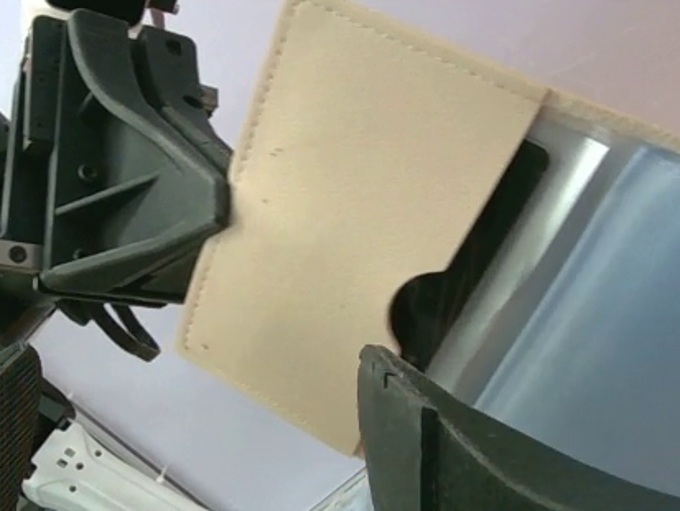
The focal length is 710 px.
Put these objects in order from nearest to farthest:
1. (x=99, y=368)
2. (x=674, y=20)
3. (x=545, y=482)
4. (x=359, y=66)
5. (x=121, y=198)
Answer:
(x=545, y=482), (x=359, y=66), (x=121, y=198), (x=674, y=20), (x=99, y=368)

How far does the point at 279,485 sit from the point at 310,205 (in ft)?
2.642

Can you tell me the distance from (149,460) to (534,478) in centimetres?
90.9

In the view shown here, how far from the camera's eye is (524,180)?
15.2 centimetres

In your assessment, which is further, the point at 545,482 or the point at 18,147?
the point at 18,147

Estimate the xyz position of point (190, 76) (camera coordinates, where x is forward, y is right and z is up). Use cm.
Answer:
(25.6, -5.6, 6.6)

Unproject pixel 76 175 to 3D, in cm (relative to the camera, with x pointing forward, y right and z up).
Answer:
(23.0, -8.9, 2.7)

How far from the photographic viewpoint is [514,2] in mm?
674

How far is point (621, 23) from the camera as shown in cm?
67.3

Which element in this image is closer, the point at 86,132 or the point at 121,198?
the point at 121,198

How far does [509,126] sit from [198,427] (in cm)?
80.7

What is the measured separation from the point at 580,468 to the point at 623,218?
6.9 centimetres

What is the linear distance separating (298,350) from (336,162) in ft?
0.160

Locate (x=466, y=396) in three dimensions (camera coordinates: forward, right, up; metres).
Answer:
(0.168, 0.028, -0.032)

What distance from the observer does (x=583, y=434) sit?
15.3 cm

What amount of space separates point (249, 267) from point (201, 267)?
14 mm

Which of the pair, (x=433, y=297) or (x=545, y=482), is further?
(x=433, y=297)

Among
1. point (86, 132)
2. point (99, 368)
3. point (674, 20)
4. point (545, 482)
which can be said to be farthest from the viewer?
point (99, 368)

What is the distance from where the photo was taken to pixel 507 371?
0.526 feet

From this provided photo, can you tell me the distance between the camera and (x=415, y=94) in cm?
15.0

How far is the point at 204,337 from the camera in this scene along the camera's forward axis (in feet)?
0.612

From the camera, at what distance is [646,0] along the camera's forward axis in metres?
0.665

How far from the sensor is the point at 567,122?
0.476 ft
